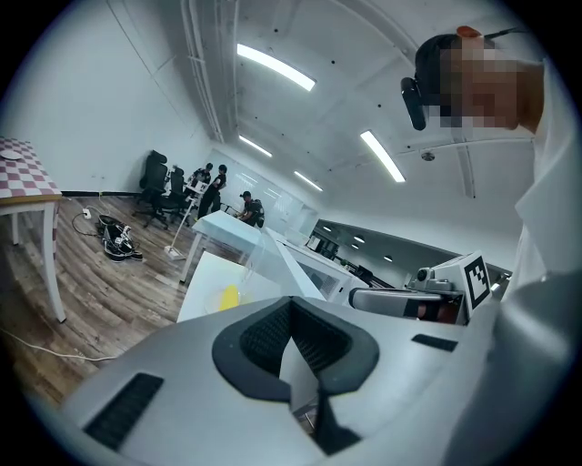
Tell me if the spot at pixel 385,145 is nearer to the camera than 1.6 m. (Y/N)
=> N
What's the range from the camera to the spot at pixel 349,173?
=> 4.36 m
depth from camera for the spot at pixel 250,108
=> 3.48 m
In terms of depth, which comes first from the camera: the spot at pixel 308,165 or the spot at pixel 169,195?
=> the spot at pixel 169,195
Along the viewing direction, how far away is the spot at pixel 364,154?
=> 3.19 m
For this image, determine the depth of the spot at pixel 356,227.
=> 4.19 m
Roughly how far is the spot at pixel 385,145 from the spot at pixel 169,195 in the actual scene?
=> 4.79 m
